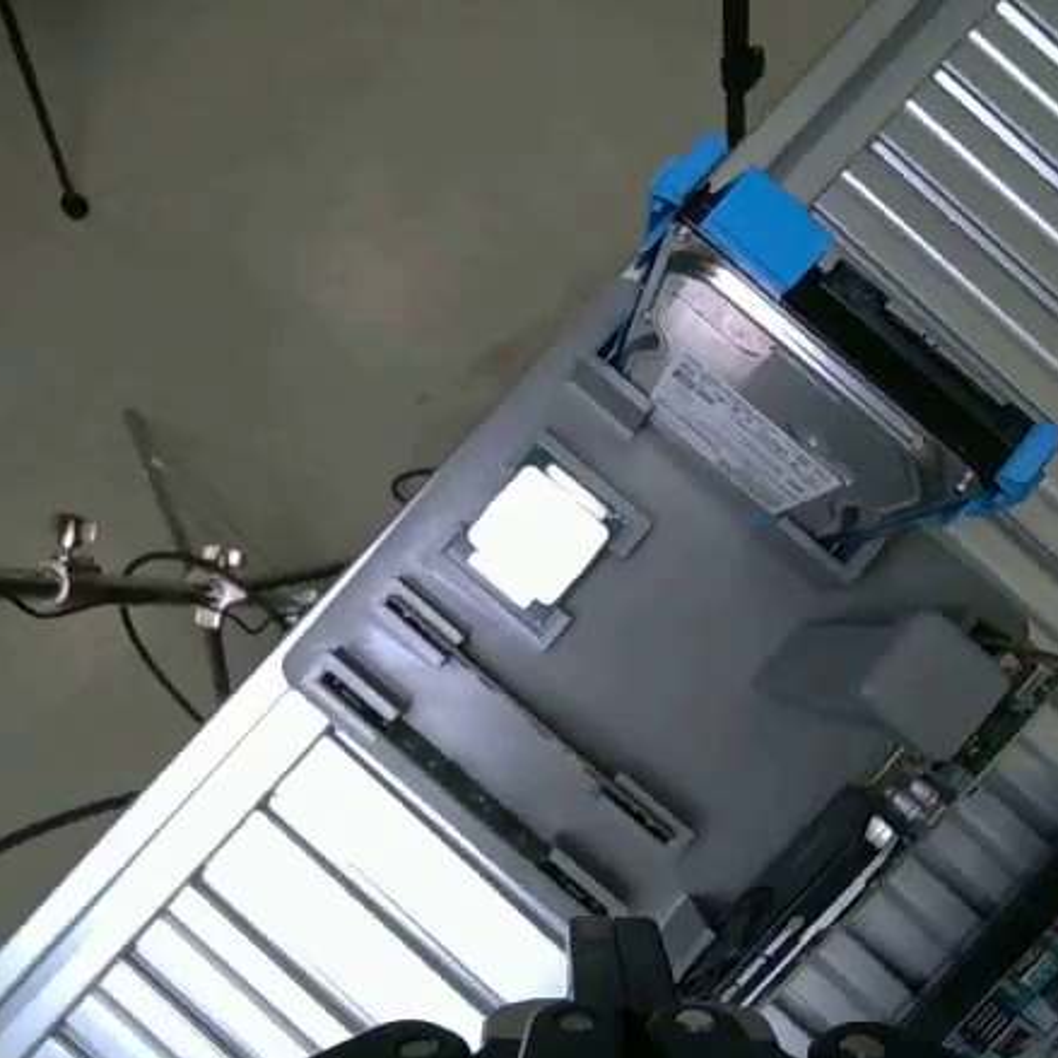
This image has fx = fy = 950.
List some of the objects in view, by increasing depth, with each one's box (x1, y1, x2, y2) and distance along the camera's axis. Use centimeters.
- light blue plastic object: [641, 135, 728, 253], 21.5 cm
- light blue plastic object: [699, 169, 831, 299], 22.0 cm
- silver hard drive: [622, 227, 983, 545], 26.6 cm
- black tripod: [721, 0, 764, 147], 79.2 cm

